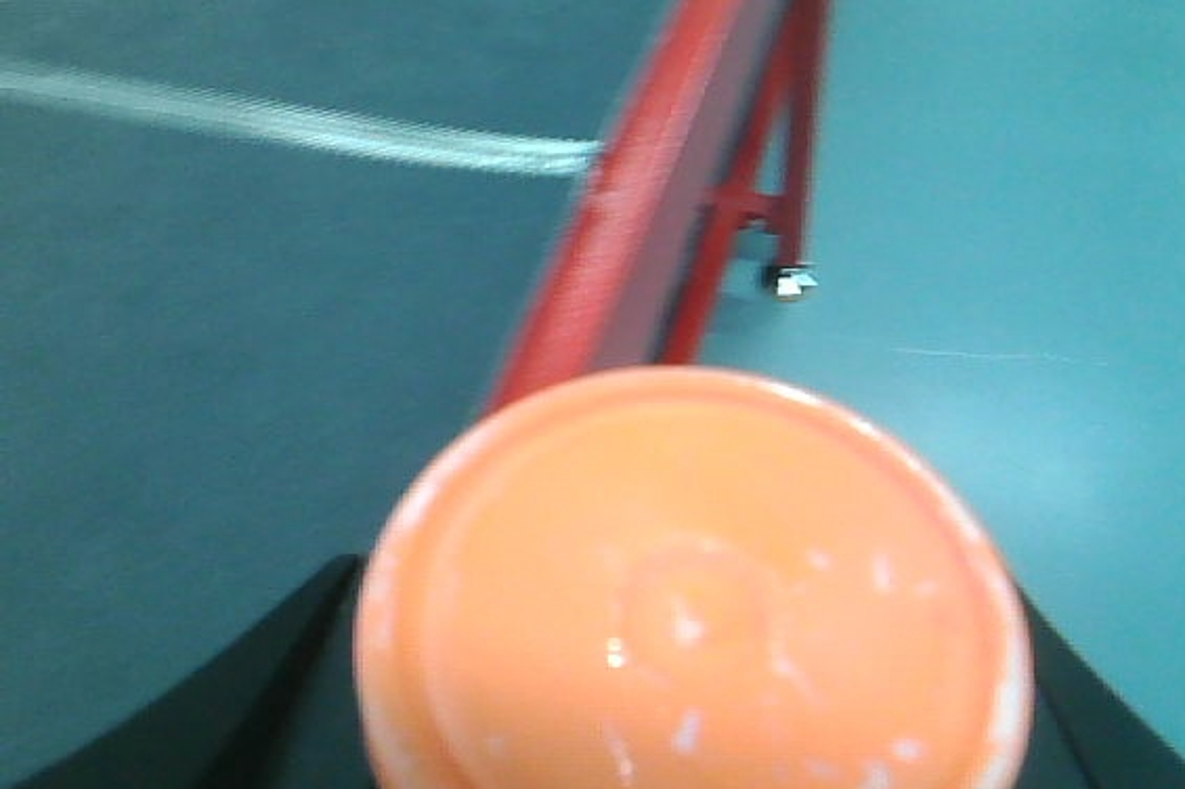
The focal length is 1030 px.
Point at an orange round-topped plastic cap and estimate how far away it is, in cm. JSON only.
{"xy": [686, 626], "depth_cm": 8.7}
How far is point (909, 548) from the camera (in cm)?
9.3
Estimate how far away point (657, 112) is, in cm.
53.7
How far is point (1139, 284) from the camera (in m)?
1.57
